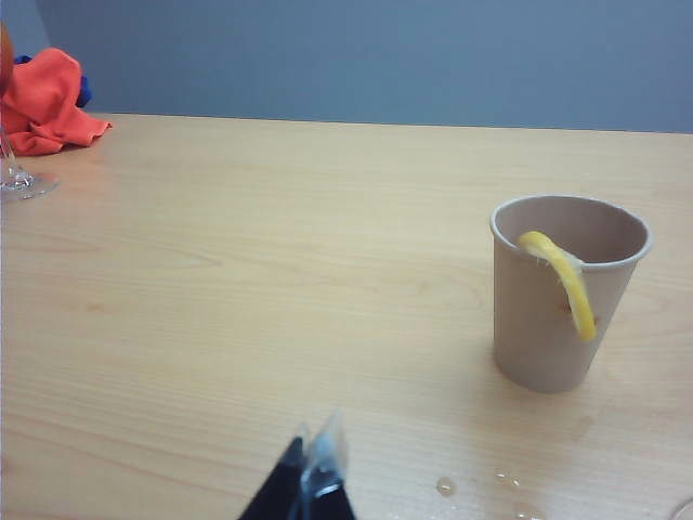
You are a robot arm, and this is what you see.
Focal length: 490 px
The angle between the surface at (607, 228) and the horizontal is 81 degrees.
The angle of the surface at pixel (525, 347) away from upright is 9 degrees.
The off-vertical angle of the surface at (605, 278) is 2 degrees.
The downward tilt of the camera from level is 33 degrees.
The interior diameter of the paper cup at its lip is 7.1 centimeters.
